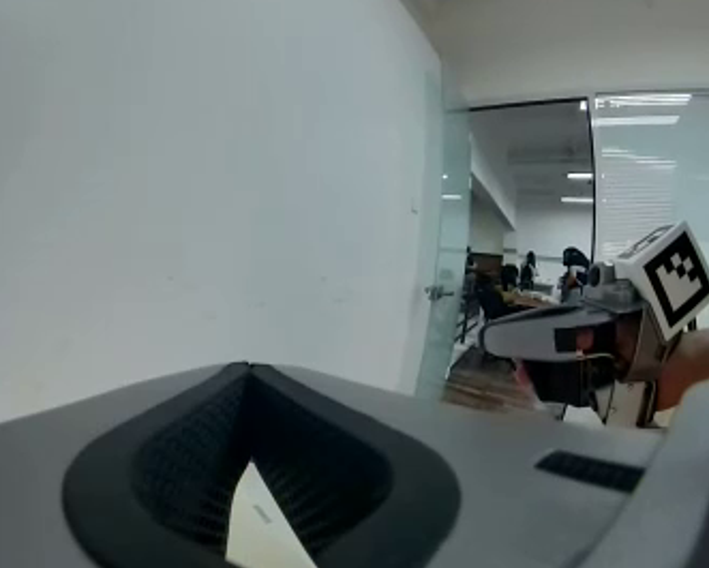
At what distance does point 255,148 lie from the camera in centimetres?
75.9

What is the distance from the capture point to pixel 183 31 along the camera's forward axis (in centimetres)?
49.6

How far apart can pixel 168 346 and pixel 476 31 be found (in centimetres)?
319.2

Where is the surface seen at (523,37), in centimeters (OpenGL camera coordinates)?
(151.7, 184.3, -215.4)

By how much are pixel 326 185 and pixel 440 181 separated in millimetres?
1189

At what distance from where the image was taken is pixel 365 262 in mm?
1364

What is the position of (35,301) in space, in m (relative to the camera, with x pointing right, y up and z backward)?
(-0.531, -0.063, -0.389)

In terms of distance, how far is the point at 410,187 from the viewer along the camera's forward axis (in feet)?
5.520

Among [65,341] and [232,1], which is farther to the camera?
[232,1]

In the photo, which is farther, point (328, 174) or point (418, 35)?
point (418, 35)

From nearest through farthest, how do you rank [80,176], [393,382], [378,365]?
[80,176] → [378,365] → [393,382]

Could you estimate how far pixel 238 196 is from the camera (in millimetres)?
741

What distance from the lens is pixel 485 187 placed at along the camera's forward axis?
4.784m

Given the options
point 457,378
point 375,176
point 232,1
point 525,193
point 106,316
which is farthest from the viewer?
point 525,193

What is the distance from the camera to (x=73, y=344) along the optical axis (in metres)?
0.465

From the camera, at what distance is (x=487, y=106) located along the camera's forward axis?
242.9cm

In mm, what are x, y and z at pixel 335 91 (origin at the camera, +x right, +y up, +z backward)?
(-37, 668, -1014)

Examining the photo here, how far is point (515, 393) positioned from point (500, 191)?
12.797 feet

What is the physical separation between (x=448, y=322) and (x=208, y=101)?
2186mm

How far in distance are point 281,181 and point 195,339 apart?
1.600ft

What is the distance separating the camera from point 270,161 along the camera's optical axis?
81.4 centimetres

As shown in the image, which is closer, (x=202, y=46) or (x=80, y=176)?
(x=80, y=176)

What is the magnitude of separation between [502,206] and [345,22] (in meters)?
6.009
